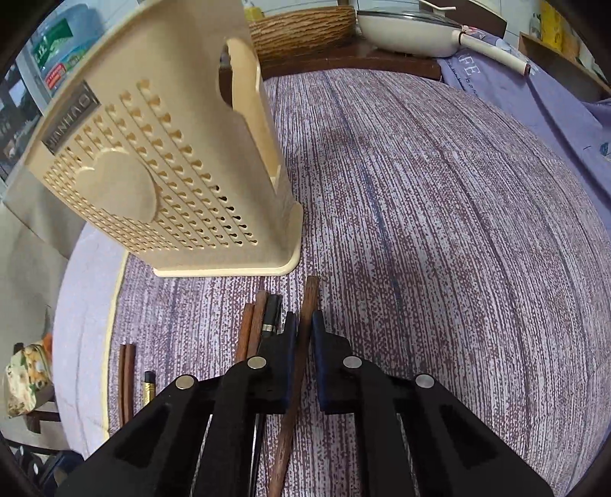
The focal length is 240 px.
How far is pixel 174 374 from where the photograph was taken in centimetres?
13.2

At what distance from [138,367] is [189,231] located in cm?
12.8

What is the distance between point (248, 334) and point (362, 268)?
0.267 ft

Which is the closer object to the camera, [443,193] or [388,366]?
[388,366]

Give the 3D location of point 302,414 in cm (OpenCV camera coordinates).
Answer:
(-0.2, 8.7, 11.0)

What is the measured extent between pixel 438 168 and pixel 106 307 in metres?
0.35

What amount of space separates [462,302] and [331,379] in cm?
9.9

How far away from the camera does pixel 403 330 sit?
12.2 cm

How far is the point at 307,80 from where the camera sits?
12.66 inches

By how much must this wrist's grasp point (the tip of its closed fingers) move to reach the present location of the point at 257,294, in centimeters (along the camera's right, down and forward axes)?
(-3.1, -1.3, 1.6)

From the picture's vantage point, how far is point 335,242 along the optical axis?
0.16m

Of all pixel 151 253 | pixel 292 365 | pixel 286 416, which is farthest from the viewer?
pixel 151 253

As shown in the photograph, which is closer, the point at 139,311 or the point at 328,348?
the point at 328,348

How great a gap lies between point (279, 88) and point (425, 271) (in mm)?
371

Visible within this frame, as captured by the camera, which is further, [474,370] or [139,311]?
[139,311]

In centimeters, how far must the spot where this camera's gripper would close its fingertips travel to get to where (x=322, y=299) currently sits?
1.9

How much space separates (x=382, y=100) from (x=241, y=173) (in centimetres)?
27.0

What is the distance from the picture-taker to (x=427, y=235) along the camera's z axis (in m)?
0.15

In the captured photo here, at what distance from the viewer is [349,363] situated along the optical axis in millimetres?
80

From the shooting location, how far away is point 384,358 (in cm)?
11.6

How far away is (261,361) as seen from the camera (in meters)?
0.08

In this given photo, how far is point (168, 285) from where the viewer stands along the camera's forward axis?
0.17 meters

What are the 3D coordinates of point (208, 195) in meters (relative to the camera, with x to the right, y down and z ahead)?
(-0.041, -0.026, 0.090)

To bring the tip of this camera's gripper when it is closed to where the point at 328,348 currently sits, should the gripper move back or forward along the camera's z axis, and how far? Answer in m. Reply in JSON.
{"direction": "back", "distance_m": 0.037}

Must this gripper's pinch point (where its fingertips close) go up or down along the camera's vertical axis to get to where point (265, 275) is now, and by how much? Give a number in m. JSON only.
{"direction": "up", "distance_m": 0.025}

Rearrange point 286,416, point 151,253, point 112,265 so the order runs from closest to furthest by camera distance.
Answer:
point 286,416, point 151,253, point 112,265

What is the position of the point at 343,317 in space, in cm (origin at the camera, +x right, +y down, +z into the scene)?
(2.2, 3.5, 13.3)
